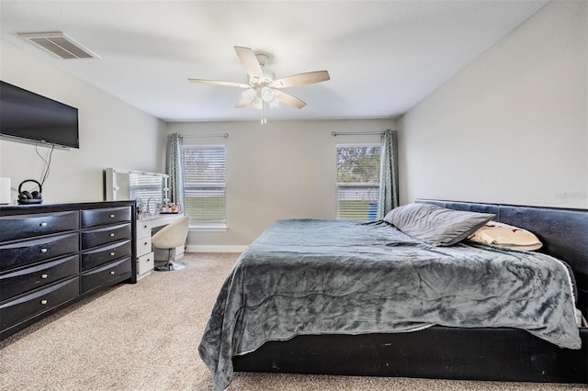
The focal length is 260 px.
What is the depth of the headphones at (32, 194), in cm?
224.4
